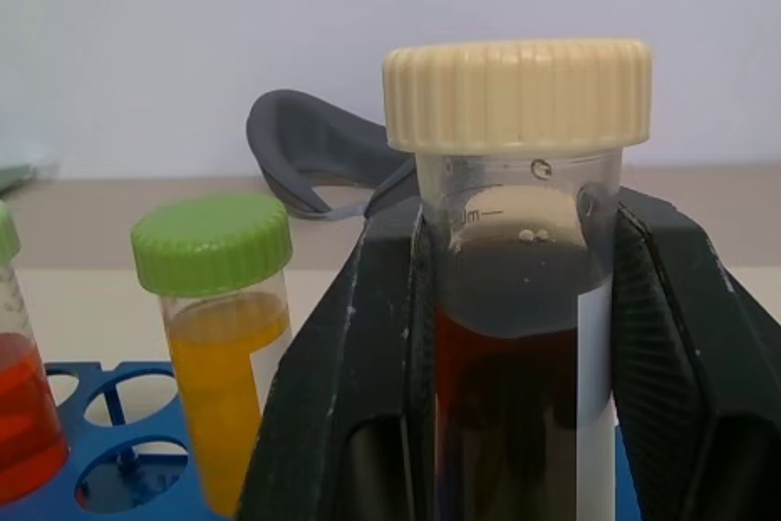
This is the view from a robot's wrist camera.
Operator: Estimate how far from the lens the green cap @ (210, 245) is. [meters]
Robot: Depth: 0.149 metres.
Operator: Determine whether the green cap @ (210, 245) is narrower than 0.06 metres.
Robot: Yes.
